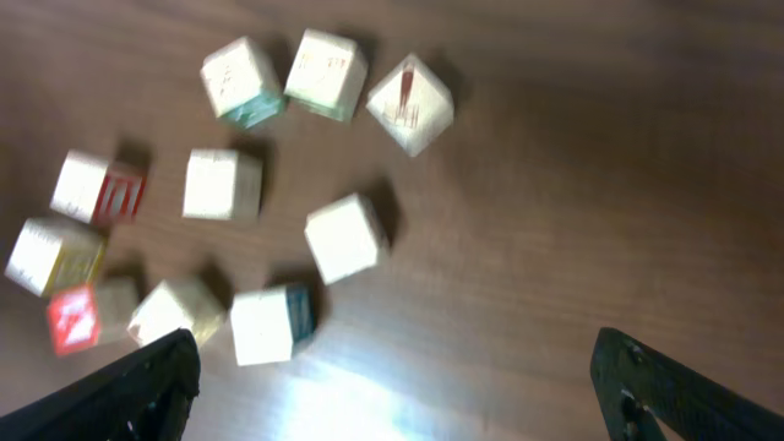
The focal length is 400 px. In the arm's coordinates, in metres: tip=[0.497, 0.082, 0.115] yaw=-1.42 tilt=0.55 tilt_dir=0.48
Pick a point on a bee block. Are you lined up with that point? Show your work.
Bee block: pixel (238, 72)
Going straight down, the gripper lands at: (432, 303)
Gap right in the image ≈ -0.100 m
Gap up in the image ≈ 0.121 m
Image right, in the arm's axes = (cos(yaw), sin(yaw)) = (cos(-1.42), sin(-1.42)) = (0.150, -0.989)
Image up, in the arm's axes = (-sin(yaw), cos(yaw)) = (0.989, 0.150)
Move = gap right * image right + gap up * image up = -0.100 * (0.150, -0.989) + 0.121 * (0.989, 0.150) = (0.105, 0.117) m
Goal = tip + move = (0.497, 0.082) + (0.105, 0.117) = (0.602, 0.199) m
Length of the move = sqrt(0.105^2 + 0.117^2) = 0.157 m
Lined up (within 0.02 m)? 0.157 >= 0.02, so no
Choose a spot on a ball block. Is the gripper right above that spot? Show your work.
Ball block: pixel (409, 99)
Going straight down, the gripper lands at: (432, 303)
Gap right in the image ≈ -0.008 m
Gap up in the image ≈ 0.099 m
Image right, in the arm's axes = (cos(yaw), sin(yaw)) = (cos(-1.42), sin(-1.42)) = (0.150, -0.989)
Image up, in the arm's axes = (-sin(yaw), cos(yaw)) = (0.989, 0.150)
Move = gap right * image right + gap up * image up = -0.008 * (0.150, -0.989) + 0.099 * (0.989, 0.150) = (0.097, 0.023) m
Goal = tip + move = (0.497, 0.082) + (0.097, 0.023) = (0.594, 0.105) m
Length of the move = sqrt(0.097^2 + 0.023^2) = 0.100 m
Lined up (within 0.02 m)? 0.100 >= 0.02, so no
